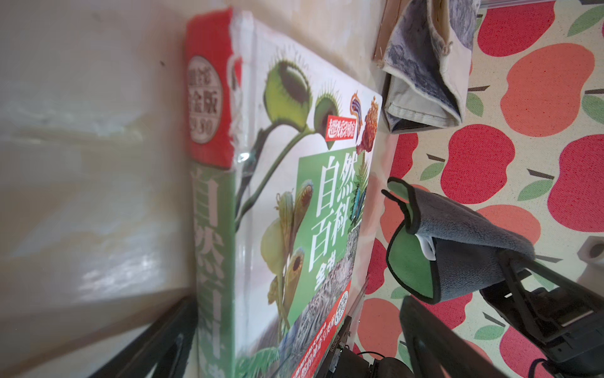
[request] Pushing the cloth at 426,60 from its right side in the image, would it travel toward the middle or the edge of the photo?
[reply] the middle
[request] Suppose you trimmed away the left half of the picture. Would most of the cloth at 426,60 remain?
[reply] yes
